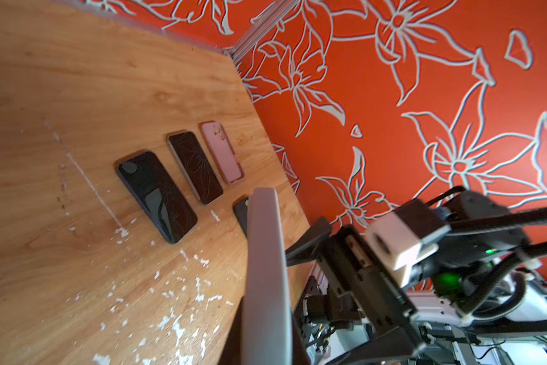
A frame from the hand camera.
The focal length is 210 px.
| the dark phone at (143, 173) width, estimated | 6.7 cm |
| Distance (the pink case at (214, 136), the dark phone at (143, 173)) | 21.6 cm |
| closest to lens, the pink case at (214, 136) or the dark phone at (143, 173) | the dark phone |
